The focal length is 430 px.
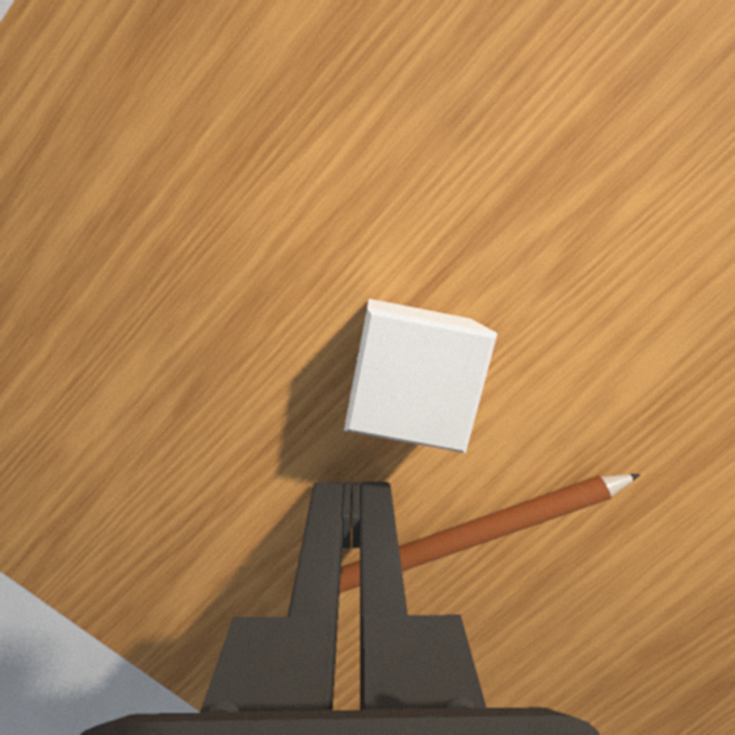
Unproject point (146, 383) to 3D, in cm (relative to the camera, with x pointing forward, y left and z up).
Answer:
(14.7, 7.5, -0.6)

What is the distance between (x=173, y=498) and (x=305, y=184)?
0.387 feet

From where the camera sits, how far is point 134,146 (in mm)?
130

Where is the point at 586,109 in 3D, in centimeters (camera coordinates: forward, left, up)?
(12.6, -6.4, 7.5)

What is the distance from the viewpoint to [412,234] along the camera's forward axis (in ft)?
0.443

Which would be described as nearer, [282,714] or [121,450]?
[282,714]

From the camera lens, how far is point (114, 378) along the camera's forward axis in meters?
0.147

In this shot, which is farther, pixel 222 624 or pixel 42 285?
pixel 222 624

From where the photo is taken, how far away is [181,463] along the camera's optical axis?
154 mm

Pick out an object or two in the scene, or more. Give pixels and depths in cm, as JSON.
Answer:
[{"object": "pen", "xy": [500, 524], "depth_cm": 14.9}, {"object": "cube", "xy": [419, 376], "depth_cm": 11.1}]

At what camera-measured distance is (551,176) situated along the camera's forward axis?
0.429ft

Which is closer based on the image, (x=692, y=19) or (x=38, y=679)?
(x=692, y=19)

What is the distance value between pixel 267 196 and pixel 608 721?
0.241 meters

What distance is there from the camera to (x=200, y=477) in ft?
0.509

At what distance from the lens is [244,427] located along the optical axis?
5.93 inches

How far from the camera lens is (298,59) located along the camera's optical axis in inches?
4.90

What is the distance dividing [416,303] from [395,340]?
0.115 feet

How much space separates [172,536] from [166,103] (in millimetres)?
145
